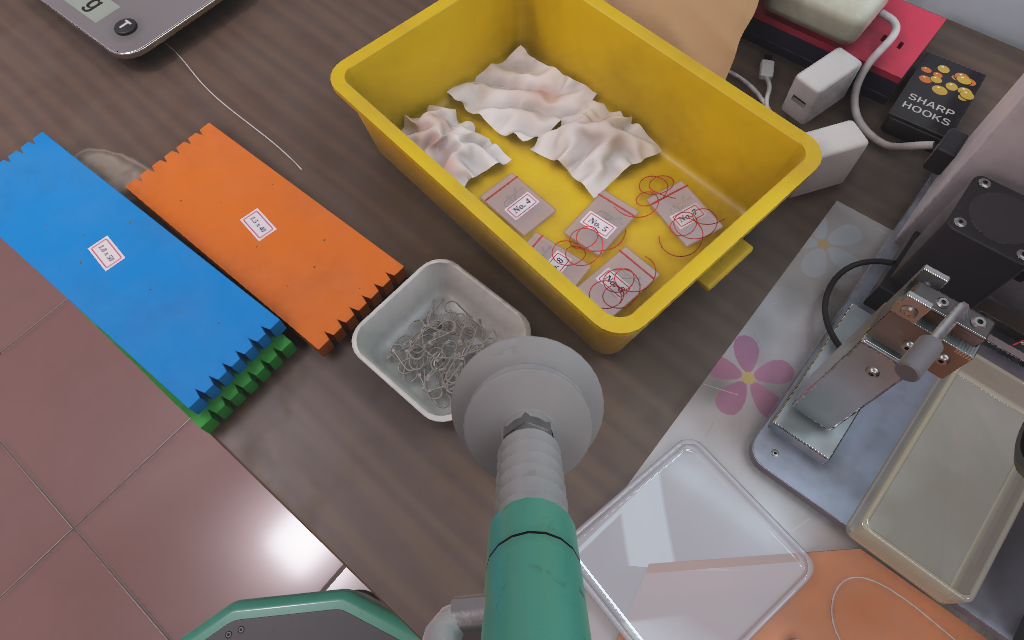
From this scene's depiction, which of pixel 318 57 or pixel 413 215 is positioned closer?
pixel 413 215

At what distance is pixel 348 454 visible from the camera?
370mm

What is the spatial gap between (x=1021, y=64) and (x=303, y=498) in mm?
597

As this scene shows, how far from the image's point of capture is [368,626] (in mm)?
784

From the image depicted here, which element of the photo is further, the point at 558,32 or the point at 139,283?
the point at 558,32

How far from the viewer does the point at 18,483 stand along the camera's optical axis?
3.719 ft

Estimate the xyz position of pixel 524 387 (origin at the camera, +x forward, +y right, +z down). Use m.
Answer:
(0.170, 0.003, 0.018)

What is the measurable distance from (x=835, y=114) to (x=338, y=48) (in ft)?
1.272

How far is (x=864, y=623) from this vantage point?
32.0 centimetres

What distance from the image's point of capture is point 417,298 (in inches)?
15.76

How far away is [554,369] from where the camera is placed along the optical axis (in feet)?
0.580

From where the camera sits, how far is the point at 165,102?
0.500 meters

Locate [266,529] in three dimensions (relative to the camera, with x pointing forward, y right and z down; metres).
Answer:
(1.084, -0.415, 0.354)

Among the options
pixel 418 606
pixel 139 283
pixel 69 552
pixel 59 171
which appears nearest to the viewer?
pixel 418 606

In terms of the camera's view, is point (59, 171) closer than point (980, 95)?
Yes

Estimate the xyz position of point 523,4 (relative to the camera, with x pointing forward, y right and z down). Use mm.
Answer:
(476, 9, -234)

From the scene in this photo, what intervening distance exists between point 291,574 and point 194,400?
803 mm

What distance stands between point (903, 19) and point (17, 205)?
64.0 centimetres

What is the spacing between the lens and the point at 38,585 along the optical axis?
105.6 centimetres

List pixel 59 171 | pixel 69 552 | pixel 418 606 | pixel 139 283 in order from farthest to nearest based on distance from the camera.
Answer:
pixel 69 552, pixel 59 171, pixel 139 283, pixel 418 606

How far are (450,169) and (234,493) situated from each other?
0.898 meters

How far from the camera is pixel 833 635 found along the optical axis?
1.045 feet

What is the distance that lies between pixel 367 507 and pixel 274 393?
9.3 centimetres
